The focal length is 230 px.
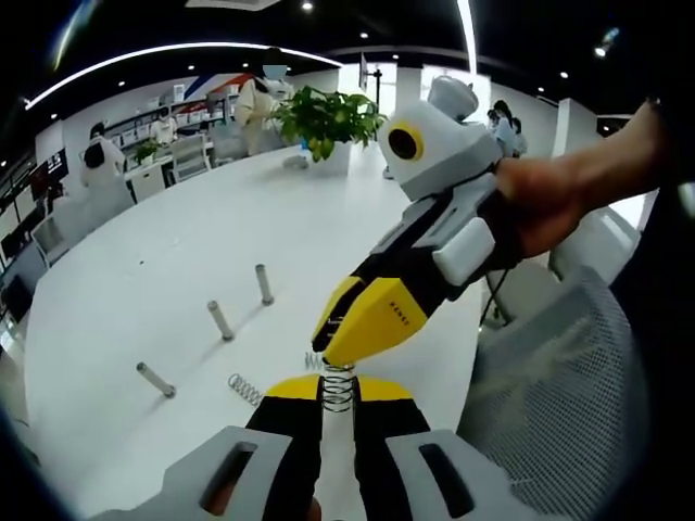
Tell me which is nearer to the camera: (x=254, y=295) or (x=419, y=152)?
(x=419, y=152)

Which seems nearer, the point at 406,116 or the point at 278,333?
the point at 406,116

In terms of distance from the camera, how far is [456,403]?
18.4 cm

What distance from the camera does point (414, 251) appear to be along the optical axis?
0.343 feet

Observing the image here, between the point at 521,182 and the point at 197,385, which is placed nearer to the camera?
the point at 521,182

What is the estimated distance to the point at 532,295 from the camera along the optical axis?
69.2 centimetres

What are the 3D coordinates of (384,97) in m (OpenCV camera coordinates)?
(1.044, -4.162, 4.301)

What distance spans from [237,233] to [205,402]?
341mm

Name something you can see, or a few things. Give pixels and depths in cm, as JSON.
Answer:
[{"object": "held spring", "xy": [338, 382], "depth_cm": 11.0}]

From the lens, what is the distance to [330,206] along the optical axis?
54.0cm

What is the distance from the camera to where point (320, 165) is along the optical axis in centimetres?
73.2

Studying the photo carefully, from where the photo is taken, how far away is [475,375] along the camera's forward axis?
0.215 m

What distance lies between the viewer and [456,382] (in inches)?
8.02

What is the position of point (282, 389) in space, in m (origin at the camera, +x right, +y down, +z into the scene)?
(-0.025, 0.050, 0.085)

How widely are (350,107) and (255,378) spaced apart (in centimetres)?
72.7

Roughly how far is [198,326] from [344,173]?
710 millimetres

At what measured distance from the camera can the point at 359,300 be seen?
0.103 metres

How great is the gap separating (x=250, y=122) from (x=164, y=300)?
1351 millimetres
